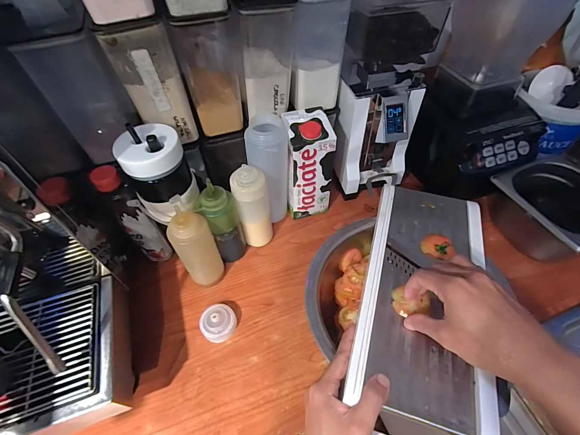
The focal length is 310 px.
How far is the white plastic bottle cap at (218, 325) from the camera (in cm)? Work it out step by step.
Endpoints: (218, 303), (218, 343)
Actual size ≈ 6.3 cm
Size in the image = 343 - 303 = 40 px
Distance from the camera = focal length · actual size / size in the image = 310 · 6.3 / 40 = 48.8 cm
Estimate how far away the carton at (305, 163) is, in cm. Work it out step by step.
Endpoints: (307, 108), (315, 214)
Actual size ≈ 19.7 cm
Size in the image = √((315 - 307)² + (214 - 108)²) = 106 px
Distance from the camera = focal length · actual size / size in the image = 310 · 19.7 / 106 = 57.6 cm
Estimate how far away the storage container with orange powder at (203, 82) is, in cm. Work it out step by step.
Endpoints: (198, 14), (218, 135)
Actual size ≈ 19.8 cm
Size in the image = √((218 - 198)² + (135 - 14)²) = 123 px
Distance from the camera = focal length · actual size / size in the image = 310 · 19.8 / 123 = 49.9 cm
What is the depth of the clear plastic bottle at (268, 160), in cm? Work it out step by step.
Endpoints: (272, 114), (272, 222)
Actual size ≈ 19.6 cm
Size in the image = 222 - 114 = 108 px
Distance from the camera = focal length · actual size / size in the image = 310 · 19.6 / 108 = 56.3 cm
